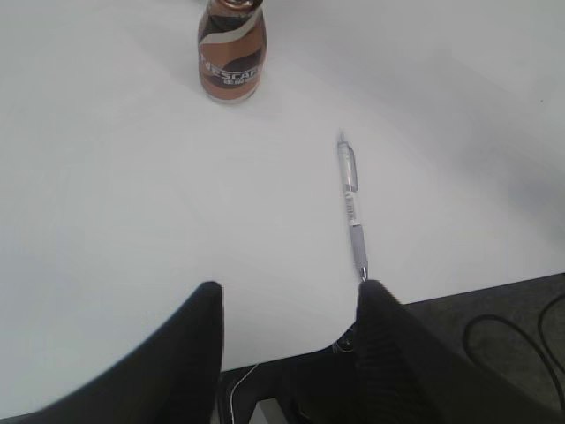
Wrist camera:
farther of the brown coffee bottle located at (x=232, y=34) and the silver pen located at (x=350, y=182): the silver pen
